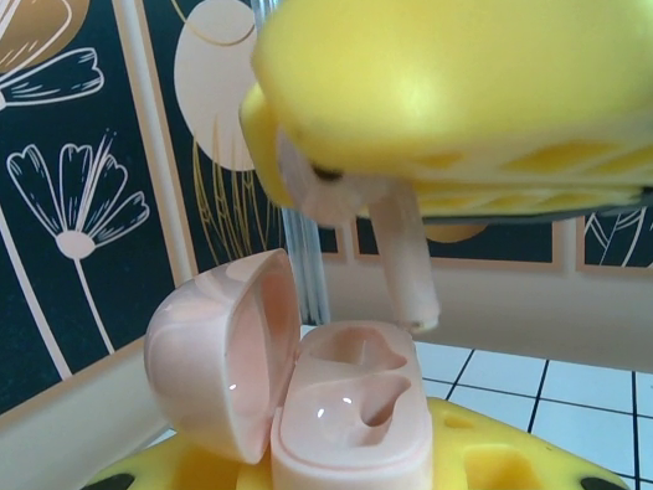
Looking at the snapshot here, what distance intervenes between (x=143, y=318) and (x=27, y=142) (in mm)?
236

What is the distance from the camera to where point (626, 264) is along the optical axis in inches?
24.76

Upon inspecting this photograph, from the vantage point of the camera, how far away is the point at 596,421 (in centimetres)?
51.4

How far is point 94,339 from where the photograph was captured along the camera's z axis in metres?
0.560

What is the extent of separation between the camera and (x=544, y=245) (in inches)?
26.68

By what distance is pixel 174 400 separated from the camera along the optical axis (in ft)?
0.200

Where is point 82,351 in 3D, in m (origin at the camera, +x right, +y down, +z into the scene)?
(-0.266, 0.117, 0.548)

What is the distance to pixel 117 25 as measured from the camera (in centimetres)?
57.0

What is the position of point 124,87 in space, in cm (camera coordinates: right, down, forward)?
(-23.5, -18.4, 58.2)

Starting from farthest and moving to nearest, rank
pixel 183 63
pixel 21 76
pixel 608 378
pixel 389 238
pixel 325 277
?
1. pixel 325 277
2. pixel 183 63
3. pixel 608 378
4. pixel 21 76
5. pixel 389 238

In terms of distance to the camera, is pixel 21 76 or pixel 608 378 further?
pixel 608 378

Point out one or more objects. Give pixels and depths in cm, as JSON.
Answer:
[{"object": "pale pink earbud", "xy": [406, 259], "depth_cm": 6.2}, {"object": "pale pink charging case", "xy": [351, 438], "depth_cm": 6.1}]

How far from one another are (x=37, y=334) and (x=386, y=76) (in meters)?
0.560

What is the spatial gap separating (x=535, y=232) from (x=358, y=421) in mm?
681

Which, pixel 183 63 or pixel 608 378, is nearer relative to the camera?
pixel 608 378

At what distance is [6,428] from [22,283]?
14.0 cm

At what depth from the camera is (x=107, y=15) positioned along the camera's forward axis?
55.9cm

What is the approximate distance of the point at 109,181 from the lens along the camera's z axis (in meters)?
0.571
